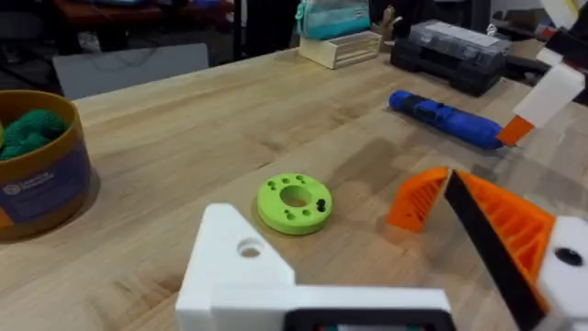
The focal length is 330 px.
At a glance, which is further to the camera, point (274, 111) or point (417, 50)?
point (417, 50)

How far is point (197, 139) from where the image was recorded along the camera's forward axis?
1.621ft

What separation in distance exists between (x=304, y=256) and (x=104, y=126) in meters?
0.36

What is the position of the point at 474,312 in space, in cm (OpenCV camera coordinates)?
(17.7, 13.8, 32.3)

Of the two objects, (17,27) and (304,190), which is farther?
(17,27)

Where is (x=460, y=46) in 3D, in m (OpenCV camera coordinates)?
(0.374, -0.270, 0.740)

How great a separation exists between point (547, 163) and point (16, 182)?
71.5cm

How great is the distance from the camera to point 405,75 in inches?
31.10

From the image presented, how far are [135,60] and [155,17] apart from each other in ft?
0.68

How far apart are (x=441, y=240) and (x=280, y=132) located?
27.8cm

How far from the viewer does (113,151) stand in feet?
1.48

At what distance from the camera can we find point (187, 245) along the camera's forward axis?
344mm

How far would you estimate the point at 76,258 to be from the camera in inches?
12.51

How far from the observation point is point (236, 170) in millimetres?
448

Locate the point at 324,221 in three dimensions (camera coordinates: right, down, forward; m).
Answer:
(0.038, 0.059, 0.376)

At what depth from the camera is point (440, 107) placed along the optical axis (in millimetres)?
589

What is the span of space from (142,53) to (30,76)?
1.47m

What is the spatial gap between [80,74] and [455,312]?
152.2 cm

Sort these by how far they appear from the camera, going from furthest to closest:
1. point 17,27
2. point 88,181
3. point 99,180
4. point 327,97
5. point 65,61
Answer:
1. point 17,27
2. point 65,61
3. point 327,97
4. point 99,180
5. point 88,181

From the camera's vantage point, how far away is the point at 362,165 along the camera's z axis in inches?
19.33

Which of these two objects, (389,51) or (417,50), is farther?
(389,51)

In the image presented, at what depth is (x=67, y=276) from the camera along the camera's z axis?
0.30 metres

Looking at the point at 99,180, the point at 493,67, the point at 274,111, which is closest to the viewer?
the point at 99,180
